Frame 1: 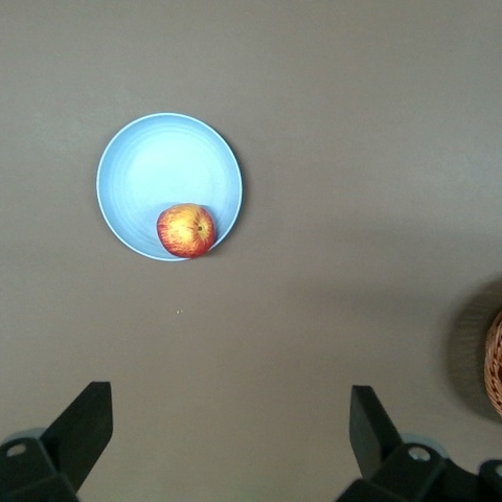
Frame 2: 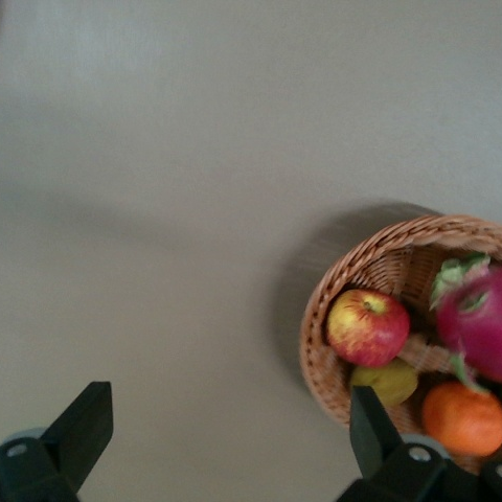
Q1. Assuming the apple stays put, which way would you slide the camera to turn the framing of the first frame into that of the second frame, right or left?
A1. left

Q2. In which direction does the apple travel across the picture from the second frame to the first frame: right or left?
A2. left

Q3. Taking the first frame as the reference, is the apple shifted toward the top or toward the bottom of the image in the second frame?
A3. toward the bottom

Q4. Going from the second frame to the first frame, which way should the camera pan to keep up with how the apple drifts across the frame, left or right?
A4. left

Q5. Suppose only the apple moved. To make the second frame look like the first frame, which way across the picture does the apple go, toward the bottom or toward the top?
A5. toward the top

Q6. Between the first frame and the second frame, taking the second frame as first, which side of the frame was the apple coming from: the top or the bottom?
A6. the bottom

